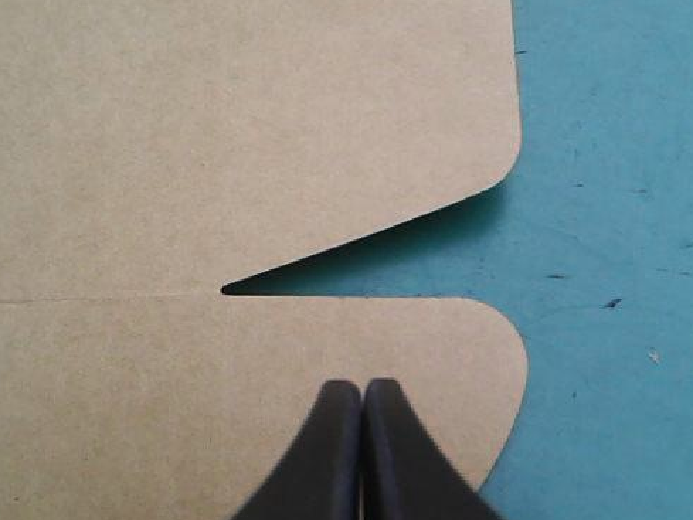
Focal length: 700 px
How far is the point at 199,123 to the point at 51,204 in cm? No need to be exact. Number only.
=> 6
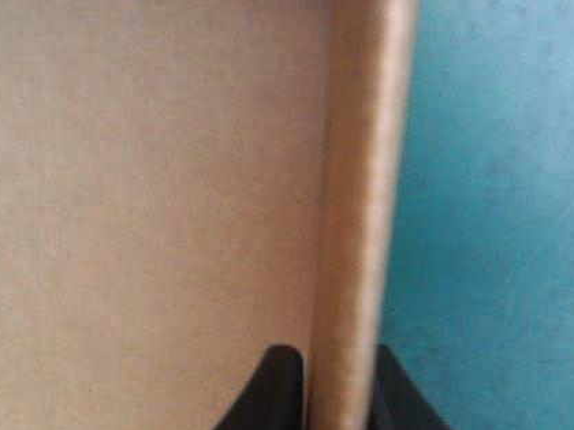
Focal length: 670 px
How far is the point at 130,391 to the point at 234,336 in cm? No need to be exact. Number only.
=> 3
